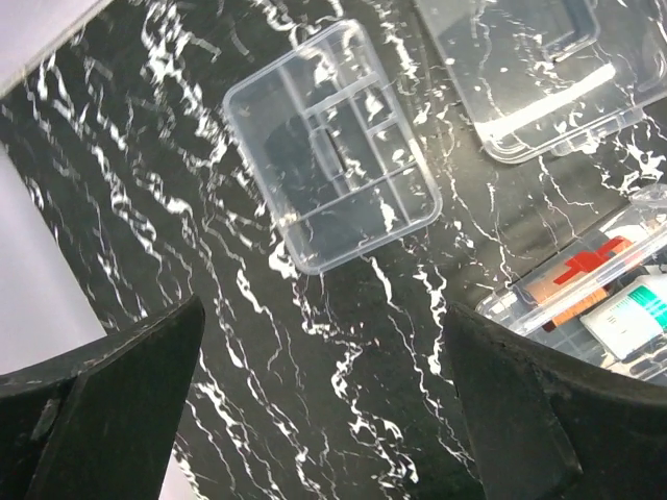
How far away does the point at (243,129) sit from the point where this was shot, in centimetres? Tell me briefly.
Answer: Depth: 43.5 cm.
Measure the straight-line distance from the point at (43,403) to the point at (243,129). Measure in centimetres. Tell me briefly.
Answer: approx 40.2 cm
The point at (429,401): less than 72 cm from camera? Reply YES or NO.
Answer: YES
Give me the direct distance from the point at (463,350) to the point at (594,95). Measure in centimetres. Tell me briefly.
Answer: Just about 34.6 cm.
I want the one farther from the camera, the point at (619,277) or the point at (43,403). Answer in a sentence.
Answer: The point at (619,277) is deeper.
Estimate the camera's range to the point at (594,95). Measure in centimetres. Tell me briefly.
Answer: Estimated at 35.6 cm.
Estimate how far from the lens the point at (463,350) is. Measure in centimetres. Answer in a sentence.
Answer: That's 12.6 cm.
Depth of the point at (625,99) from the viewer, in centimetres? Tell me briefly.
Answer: Roughly 35.1 cm from the viewpoint.
